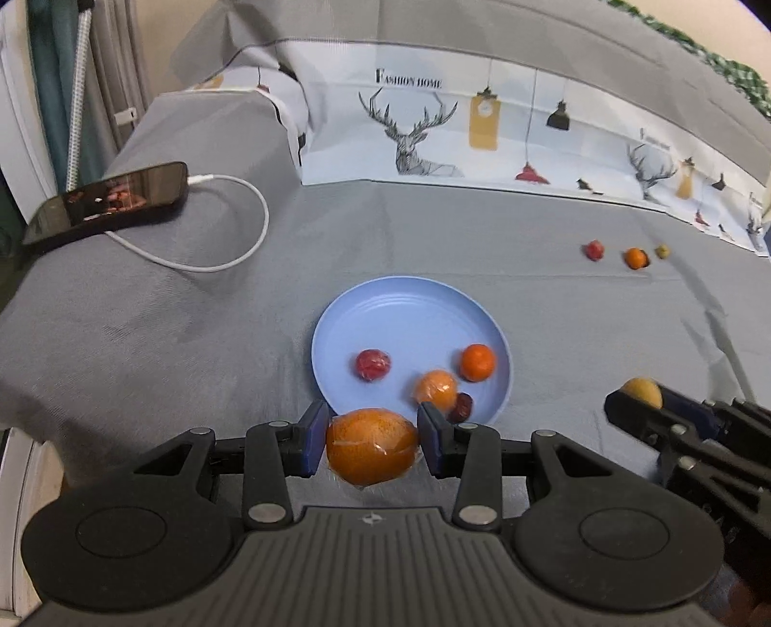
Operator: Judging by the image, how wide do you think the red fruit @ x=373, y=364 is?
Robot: 0.03 m
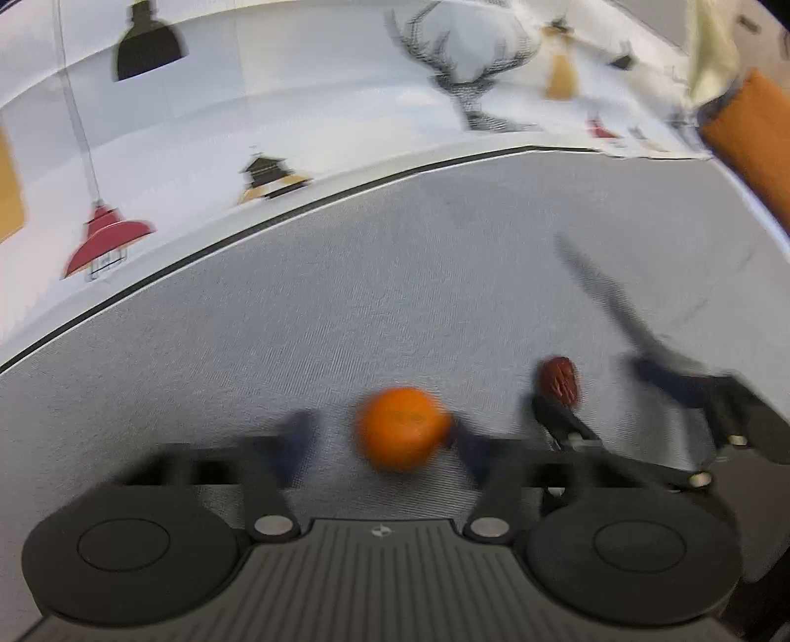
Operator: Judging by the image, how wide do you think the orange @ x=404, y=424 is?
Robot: 0.03 m
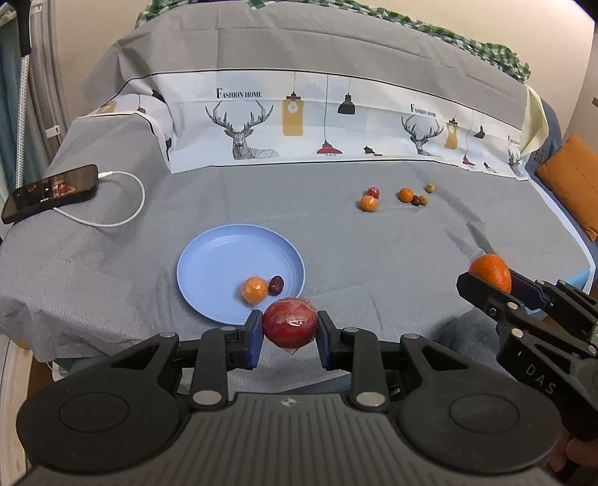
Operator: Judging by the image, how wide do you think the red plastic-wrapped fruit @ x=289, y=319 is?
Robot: 0.03 m
